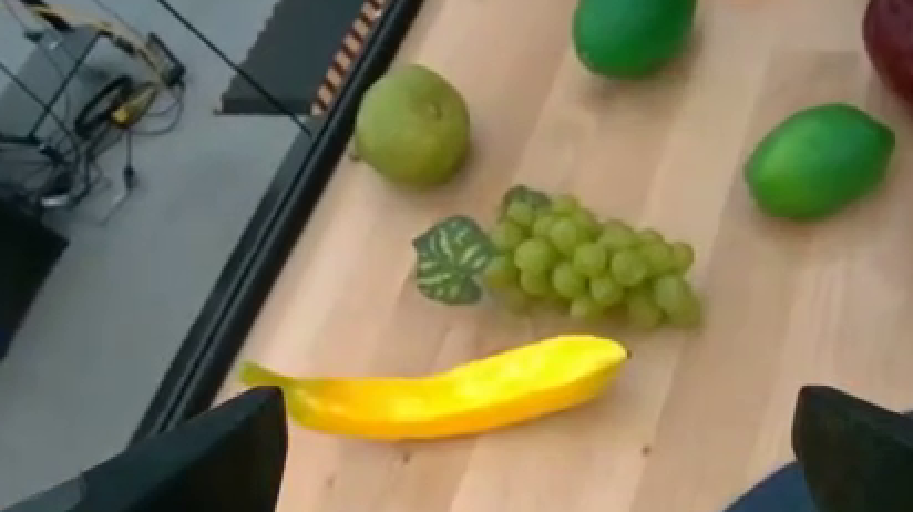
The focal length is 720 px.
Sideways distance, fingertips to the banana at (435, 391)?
Left by 0.033 m.
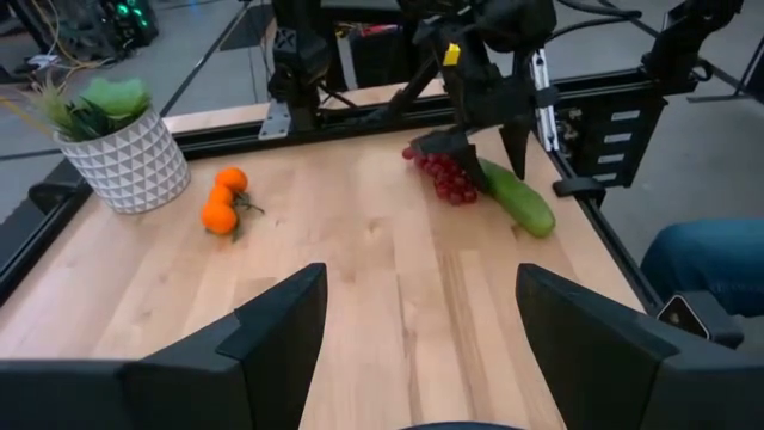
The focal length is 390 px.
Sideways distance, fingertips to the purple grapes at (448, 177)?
Right by 0.071 m.
